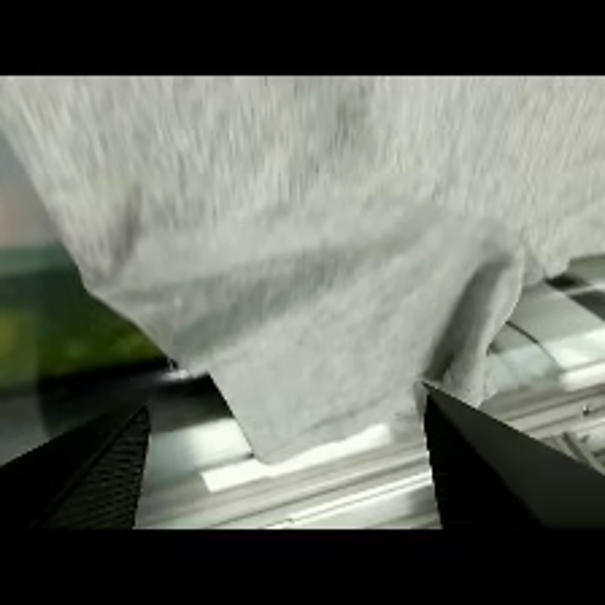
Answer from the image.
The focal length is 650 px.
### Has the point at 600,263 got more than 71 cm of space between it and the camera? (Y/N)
N

